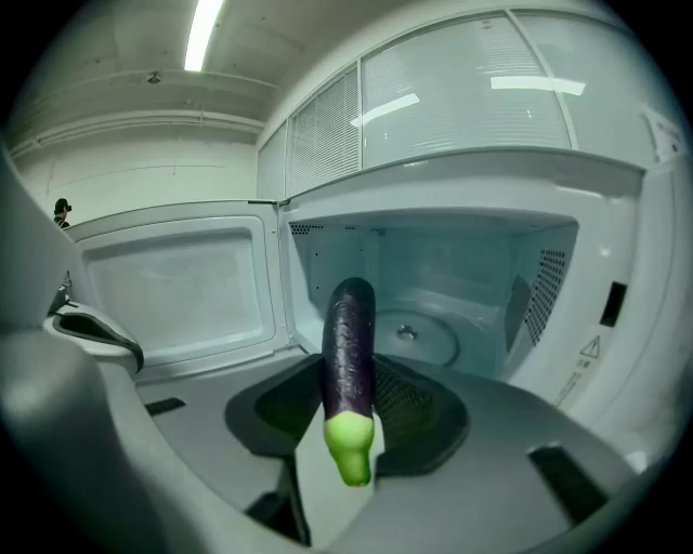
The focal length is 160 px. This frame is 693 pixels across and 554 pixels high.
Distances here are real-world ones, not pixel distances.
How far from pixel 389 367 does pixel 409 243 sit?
33.8 centimetres

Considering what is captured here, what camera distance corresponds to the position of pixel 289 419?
0.06m

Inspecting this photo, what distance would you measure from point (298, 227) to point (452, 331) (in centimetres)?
30.6

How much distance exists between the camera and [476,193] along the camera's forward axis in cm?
6.8

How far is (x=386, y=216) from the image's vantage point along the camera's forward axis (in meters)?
0.13

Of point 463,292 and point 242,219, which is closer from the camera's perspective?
point 242,219

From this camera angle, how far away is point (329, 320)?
0.381 feet

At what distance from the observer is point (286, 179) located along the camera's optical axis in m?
1.56

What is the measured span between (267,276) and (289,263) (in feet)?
0.12

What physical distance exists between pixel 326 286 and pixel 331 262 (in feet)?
0.15

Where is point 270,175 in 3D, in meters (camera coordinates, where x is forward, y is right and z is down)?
(1.841, -0.999, -1.309)

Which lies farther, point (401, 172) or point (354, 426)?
point (401, 172)

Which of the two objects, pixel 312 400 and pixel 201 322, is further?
pixel 201 322

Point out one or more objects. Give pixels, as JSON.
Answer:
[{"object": "round glass turntable", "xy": [420, 339]}]

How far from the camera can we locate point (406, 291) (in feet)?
1.29

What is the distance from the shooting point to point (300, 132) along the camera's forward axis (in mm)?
1267

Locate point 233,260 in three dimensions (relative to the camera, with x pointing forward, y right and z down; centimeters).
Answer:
(20.2, -15.8, -2.1)

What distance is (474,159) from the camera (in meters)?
0.06
